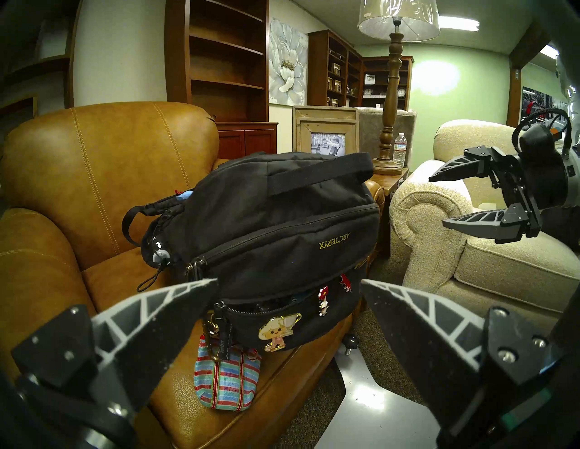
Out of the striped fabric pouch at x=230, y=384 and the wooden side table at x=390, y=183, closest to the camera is the striped fabric pouch.
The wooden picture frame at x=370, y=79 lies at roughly 3866 mm from the camera.
